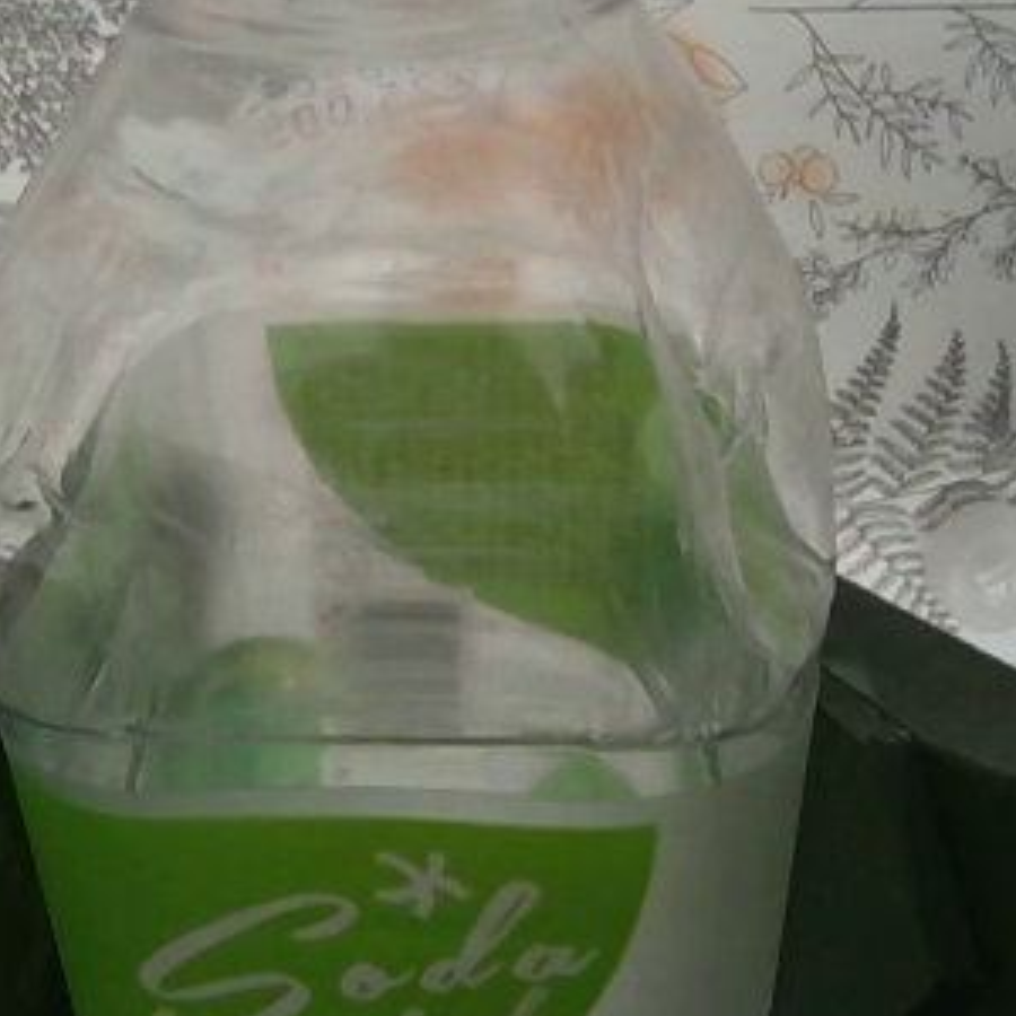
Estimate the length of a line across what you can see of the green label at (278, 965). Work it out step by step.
True size ≈ 3.4 cm
Endpoints: (62, 948), (606, 991)
Size in the image = sqrt((606 - 62)^2 + (991 - 948)^2) = 546 px
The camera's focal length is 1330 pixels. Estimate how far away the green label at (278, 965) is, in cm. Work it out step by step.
Distance from the camera = focal length * true size / size in the image = 1330 * 3.4 / 546 = 8.3 cm
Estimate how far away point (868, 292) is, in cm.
32.8
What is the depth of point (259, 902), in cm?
7.7
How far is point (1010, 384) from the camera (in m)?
0.337
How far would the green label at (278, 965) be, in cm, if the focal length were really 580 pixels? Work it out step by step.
Distance from the camera = focal length * true size / size in the image = 580 * 3.4 / 546 = 3.6 cm
